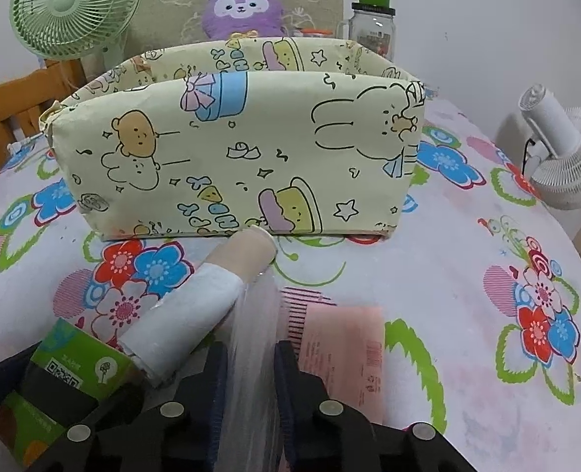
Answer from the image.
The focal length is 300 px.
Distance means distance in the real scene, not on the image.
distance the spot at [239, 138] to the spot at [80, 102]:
11.2 cm.
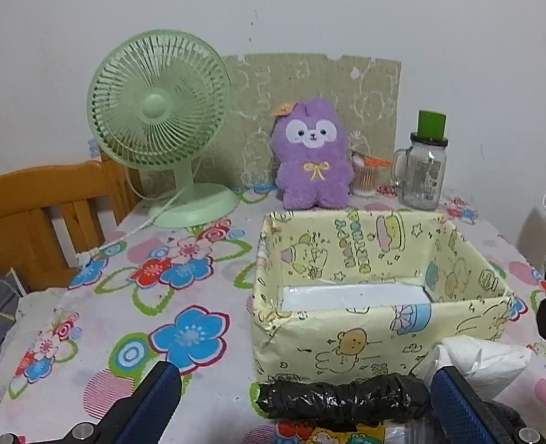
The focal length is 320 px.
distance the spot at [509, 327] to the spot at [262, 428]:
29.1 cm.
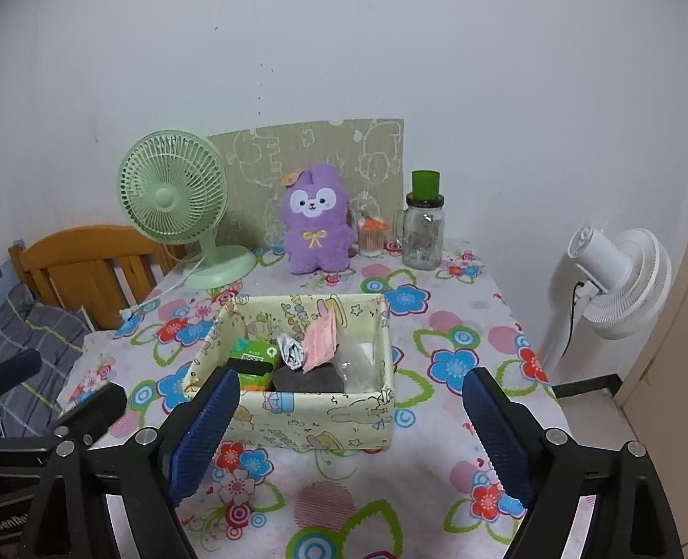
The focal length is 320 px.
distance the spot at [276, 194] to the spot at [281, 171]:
5.5 cm.
